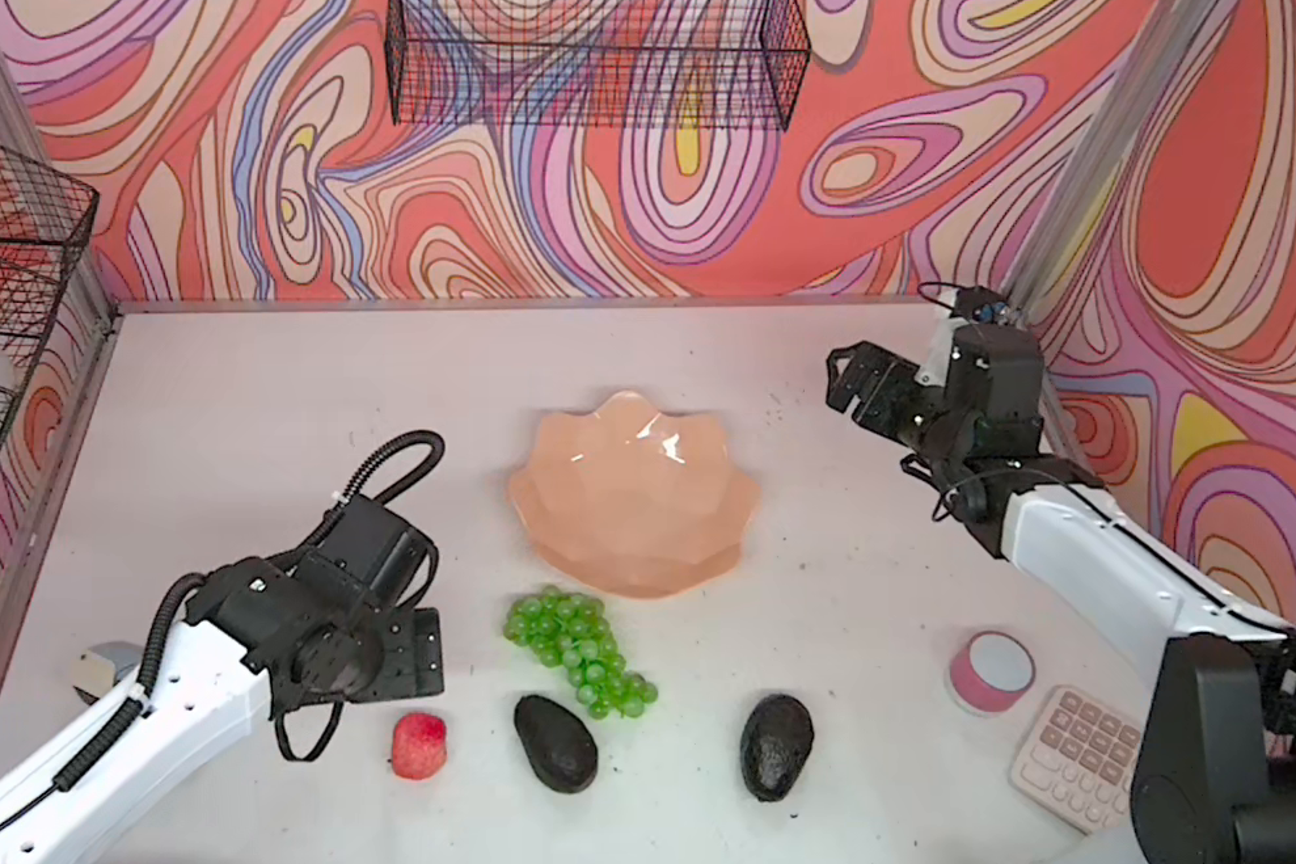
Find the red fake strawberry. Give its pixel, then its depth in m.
(416, 751), 0.825 m
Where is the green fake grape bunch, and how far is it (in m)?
(573, 632), 0.900 m
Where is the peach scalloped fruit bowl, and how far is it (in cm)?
(638, 501), 103.3 cm
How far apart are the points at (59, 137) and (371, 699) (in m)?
0.74
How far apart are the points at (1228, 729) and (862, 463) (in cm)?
64.0
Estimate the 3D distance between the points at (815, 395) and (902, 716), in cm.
39.7
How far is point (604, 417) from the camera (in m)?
1.06
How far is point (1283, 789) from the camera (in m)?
0.47
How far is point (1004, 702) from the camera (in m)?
0.89
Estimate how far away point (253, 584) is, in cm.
56.3
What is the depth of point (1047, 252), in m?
1.21
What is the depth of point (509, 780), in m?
0.86
